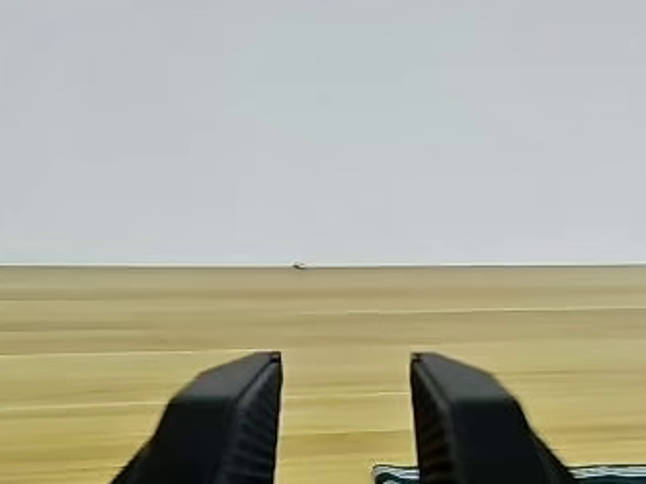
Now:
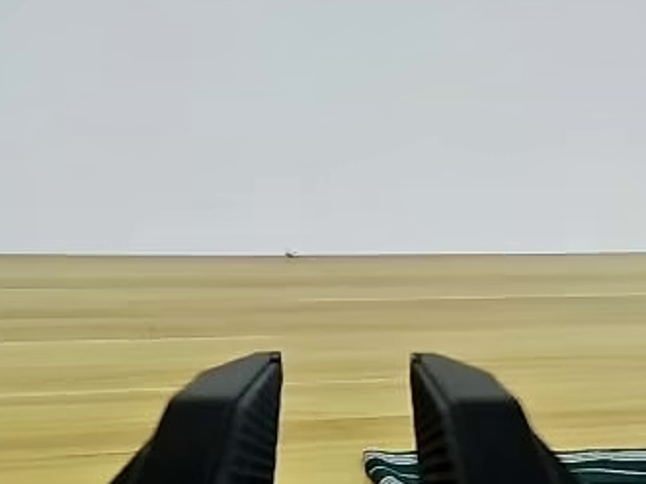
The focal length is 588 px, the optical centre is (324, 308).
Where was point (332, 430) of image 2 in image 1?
[341, 444]
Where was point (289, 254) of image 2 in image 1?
[296, 266]
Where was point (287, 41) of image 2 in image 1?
[297, 58]
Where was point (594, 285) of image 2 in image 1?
[600, 298]
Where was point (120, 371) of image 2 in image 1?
[133, 384]
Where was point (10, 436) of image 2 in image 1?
[29, 448]
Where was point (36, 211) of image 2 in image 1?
[49, 224]
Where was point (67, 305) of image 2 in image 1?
[80, 317]
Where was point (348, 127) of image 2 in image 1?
[356, 141]
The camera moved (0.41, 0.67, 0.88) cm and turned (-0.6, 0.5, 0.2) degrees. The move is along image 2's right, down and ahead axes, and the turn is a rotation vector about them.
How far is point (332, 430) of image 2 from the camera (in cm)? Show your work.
In image 1: (341, 444)
Lens distortion: small
Corrected for the turn = (341, 444) rotated by (0.6, -0.5, -0.2) degrees = (336, 437)
Shift in y = 437 - 430 = 7 px, too small to triangulate
Depth by eye ≈ 40.8 cm
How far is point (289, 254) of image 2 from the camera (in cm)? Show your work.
In image 1: (296, 266)
Lens distortion: small
Corrected for the turn = (296, 266) rotated by (0.6, -0.5, -0.2) degrees = (291, 260)
Shift in y = 260 - 254 = 6 px, too small to triangulate
Depth by eye ≈ 82.8 cm
